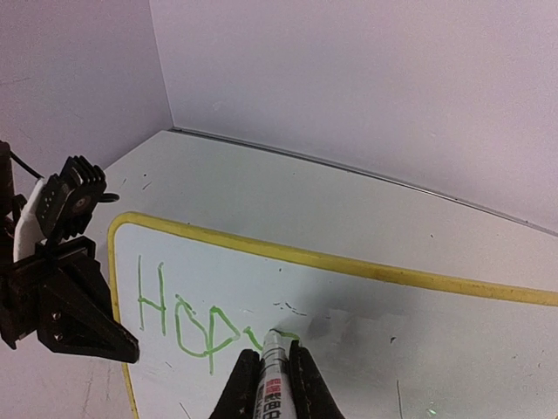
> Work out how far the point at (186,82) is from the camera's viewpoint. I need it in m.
0.655m
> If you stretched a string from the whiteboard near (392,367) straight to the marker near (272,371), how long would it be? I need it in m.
0.079m
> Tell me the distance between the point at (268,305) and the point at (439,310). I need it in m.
0.078m
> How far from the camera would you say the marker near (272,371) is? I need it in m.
0.077m
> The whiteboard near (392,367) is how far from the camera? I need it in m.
0.122m
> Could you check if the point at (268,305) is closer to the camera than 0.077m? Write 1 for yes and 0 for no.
0
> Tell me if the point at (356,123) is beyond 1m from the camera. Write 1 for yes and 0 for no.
0
